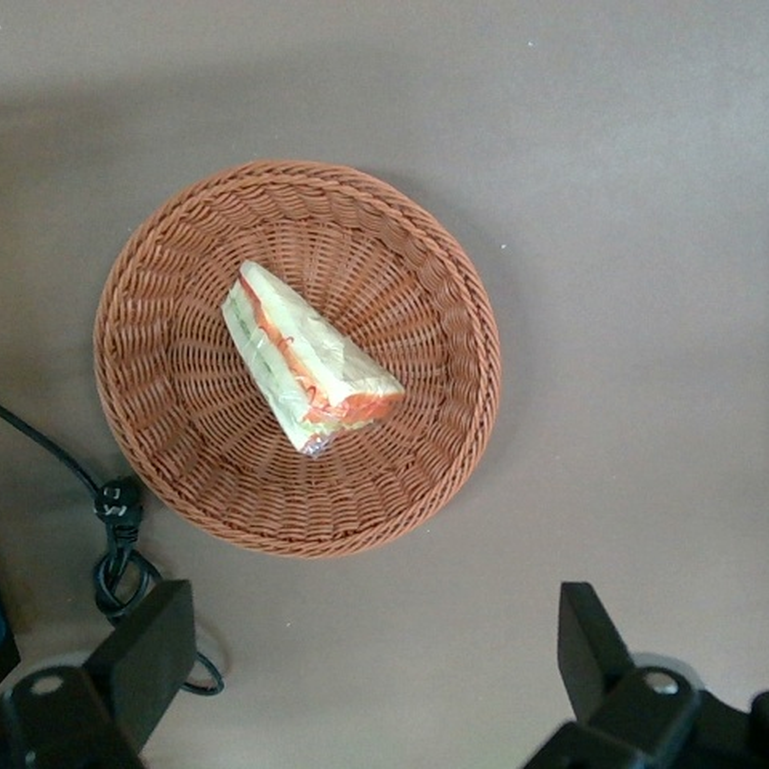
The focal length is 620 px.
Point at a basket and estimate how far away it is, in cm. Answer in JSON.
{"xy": [167, 434], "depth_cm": 48.1}
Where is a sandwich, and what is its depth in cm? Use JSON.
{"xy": [305, 358], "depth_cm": 39.1}
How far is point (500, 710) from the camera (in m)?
0.59
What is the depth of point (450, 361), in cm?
48.0
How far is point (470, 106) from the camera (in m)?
0.45
